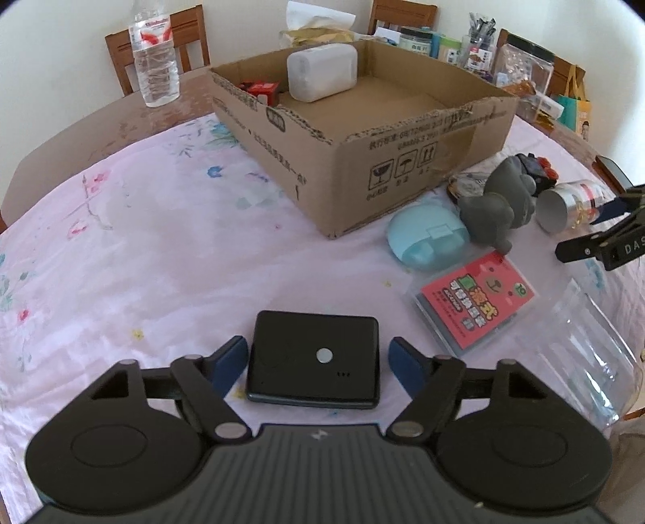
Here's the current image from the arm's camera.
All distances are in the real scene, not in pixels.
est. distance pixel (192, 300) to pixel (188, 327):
0.7 inches
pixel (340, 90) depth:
12.8 inches
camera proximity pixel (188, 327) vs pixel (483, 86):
pixel (188, 327)
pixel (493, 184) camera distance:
7.3 inches
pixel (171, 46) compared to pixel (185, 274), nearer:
pixel (185, 274)
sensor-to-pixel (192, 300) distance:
6.7 inches
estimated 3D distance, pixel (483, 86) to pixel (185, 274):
13.6 inches
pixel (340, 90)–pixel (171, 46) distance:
10.7 inches
